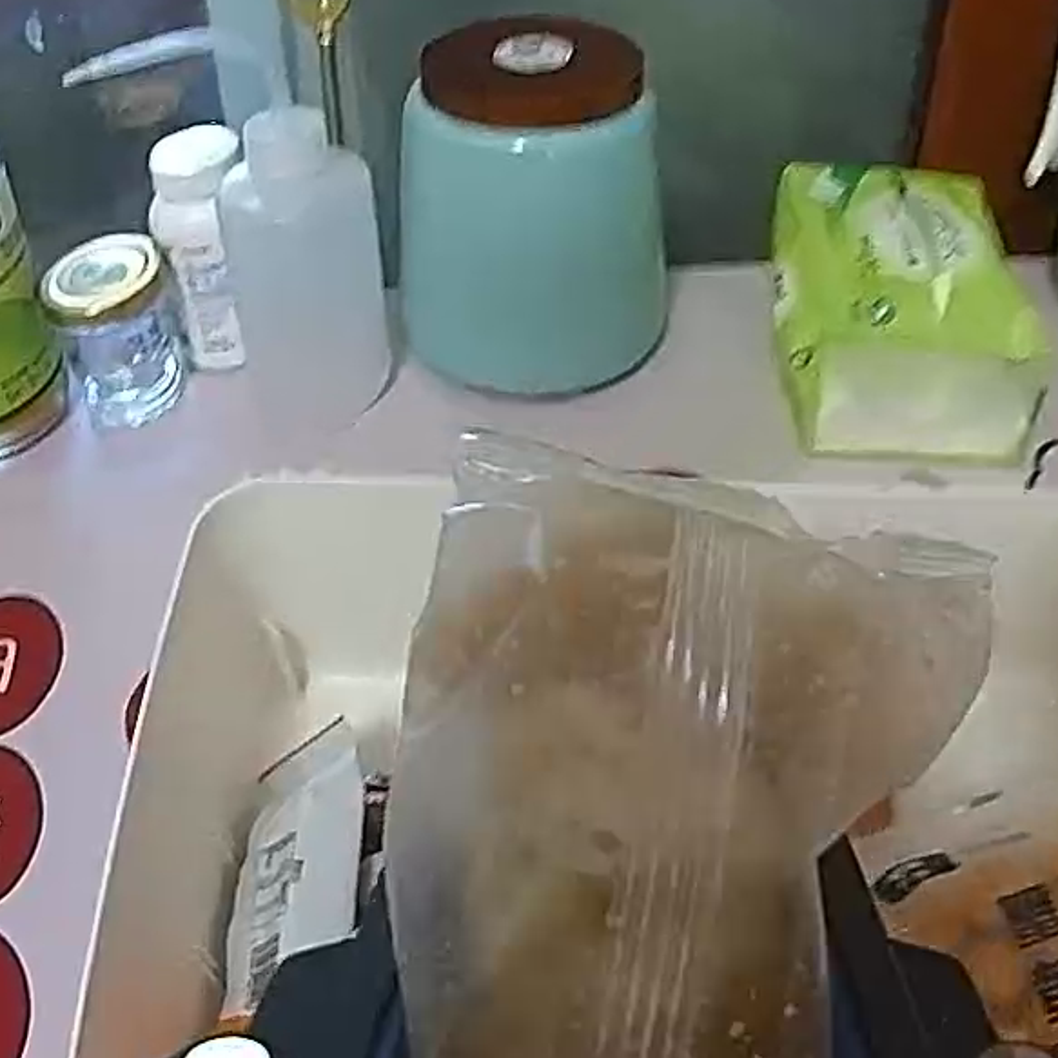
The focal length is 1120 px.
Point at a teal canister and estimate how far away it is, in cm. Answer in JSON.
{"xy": [534, 207], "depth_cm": 39.1}
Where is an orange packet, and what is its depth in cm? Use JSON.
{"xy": [1057, 948], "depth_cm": 26.4}
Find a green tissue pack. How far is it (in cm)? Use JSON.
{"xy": [902, 313], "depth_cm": 40.3}
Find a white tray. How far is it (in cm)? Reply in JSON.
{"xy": [176, 694], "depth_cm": 27.1}
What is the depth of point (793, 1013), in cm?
9.4
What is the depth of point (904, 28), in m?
0.490
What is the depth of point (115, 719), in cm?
35.4
